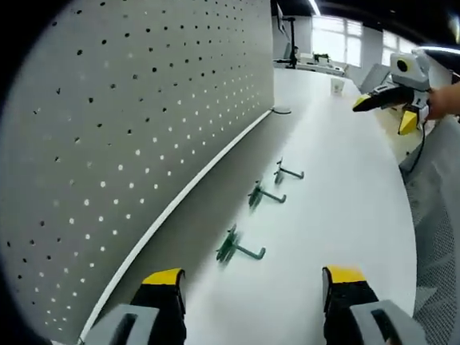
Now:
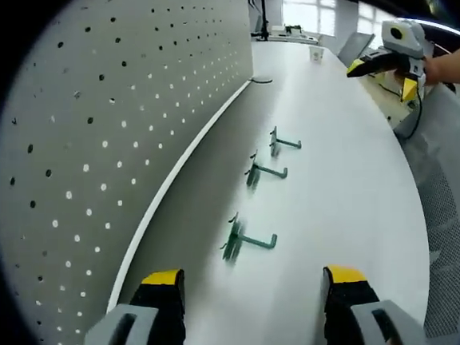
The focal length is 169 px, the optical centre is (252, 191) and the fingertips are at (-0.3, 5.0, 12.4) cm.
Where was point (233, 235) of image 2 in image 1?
[228, 243]
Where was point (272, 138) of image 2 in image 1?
[278, 167]
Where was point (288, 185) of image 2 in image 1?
[286, 208]
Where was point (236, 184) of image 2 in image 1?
[240, 202]
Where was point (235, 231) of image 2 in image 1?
[231, 240]
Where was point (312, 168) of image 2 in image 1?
[310, 197]
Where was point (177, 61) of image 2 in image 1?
[198, 86]
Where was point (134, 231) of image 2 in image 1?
[134, 245]
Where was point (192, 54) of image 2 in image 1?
[213, 79]
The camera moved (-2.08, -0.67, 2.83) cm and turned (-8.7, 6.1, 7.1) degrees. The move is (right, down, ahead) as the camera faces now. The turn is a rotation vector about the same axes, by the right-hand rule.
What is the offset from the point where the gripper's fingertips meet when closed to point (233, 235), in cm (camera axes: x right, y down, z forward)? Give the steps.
Same point in image 1: (228, 243)
Lens distortion: small
Corrected for the turn = (228, 243) rotated by (8.7, -6.1, -7.1) degrees = (216, 220)
Shift in x = 216 - 233 = -17 px
Pixels from centre = 216 - 252 = -36 px
Depth = (focal length × move right - pixels from centre × move ahead) / shift = (169 × (-2.08) - (-36) × 2.83) / (-17) = (-351.52 - (-101.88)) / (-17) = -249.64 / (-17) = 14.7 cm
Right of the camera ≈ -1.7 cm
Down from the camera ≈ 4.0 cm
From the fingertips = (right, down, depth) - fingertips = (-1.7, 4.0, 14.7) - (-0.3, 5.0, 12.4) = (-1.4, -1.0, 2.3) cm
Between the fingers? no
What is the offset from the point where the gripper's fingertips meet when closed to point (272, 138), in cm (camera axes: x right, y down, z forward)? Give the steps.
Same point in image 1: (278, 167)
Lens distortion: too large to triangulate
Depth ≈ 20.9 cm
Right of the camera ≈ 2.6 cm
Down from the camera ≈ -6.8 cm
From the fingertips = (right, down, depth) - fingertips = (2.6, -6.8, 20.9) - (-0.3, 5.0, 12.4) = (2.9, -11.8, 8.5) cm
Between the fingers? no
